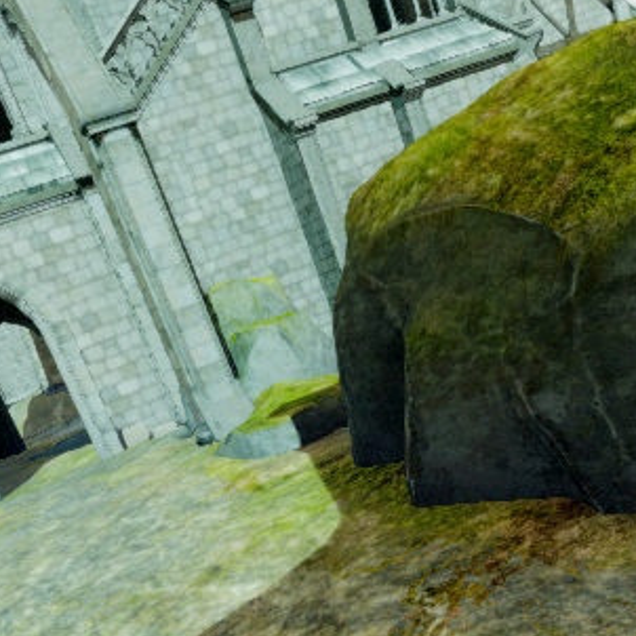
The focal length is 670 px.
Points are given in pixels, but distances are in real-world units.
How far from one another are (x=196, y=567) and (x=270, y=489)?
1.84m

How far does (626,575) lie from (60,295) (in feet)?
45.7

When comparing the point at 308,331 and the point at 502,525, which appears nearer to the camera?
the point at 502,525

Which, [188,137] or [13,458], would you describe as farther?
[13,458]

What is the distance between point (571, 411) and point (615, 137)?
7.62 feet

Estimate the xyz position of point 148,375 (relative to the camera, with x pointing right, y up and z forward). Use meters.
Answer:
(-4.03, -1.44, 15.77)

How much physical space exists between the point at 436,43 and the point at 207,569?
1728 centimetres

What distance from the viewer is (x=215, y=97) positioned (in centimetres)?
1835

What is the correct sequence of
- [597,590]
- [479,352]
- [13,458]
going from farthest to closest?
[13,458] → [479,352] → [597,590]

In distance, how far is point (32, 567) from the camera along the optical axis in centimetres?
806

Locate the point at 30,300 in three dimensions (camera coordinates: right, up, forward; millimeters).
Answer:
(-6369, 306, 14924)

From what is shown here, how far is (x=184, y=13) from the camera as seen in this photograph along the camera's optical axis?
59.4ft

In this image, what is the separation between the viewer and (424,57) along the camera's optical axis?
19392mm

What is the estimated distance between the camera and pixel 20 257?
15003mm

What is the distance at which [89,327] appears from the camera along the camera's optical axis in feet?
50.5

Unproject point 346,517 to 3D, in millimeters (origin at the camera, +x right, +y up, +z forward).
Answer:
(256, -1856, 6020)

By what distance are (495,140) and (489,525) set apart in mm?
3633

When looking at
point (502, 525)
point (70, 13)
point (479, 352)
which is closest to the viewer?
point (502, 525)

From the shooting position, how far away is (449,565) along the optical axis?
444cm

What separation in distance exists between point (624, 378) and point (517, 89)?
3.84m

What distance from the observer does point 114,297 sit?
15.7 m

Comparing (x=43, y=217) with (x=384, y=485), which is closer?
(x=384, y=485)

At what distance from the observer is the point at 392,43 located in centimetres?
1979
